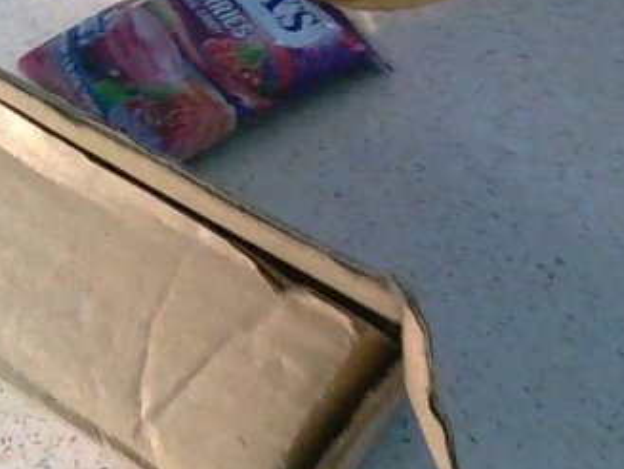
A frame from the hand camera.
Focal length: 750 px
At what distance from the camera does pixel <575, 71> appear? 15.9 in.
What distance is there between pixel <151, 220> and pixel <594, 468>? 8.4 in.
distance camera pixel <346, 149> 15.2 in.
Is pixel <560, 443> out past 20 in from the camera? Nope.
